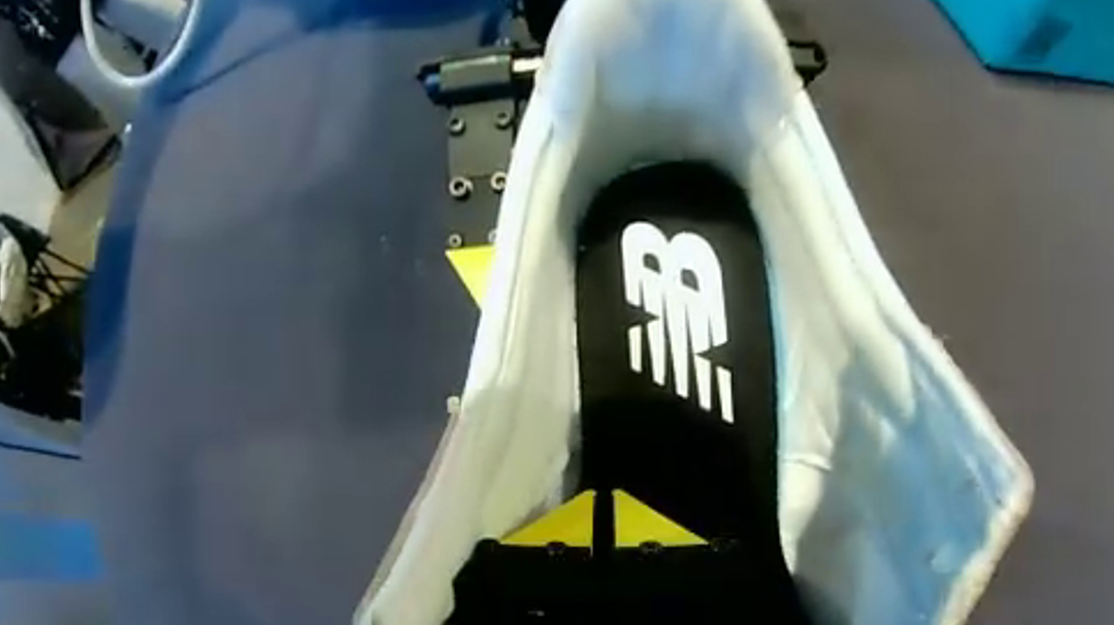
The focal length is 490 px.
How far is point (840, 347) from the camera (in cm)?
10.0
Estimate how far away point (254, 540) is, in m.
0.156
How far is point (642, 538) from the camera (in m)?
0.094
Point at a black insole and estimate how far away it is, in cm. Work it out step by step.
Location: (679, 418)
Endpoints: (580, 357), (773, 357)
Apparent size = 773 - 580 = 193 px
Real size: about 5.6 cm
Distance = focal length * real size / apparent size = 490 * 5.6 / 193 = 14.2 cm
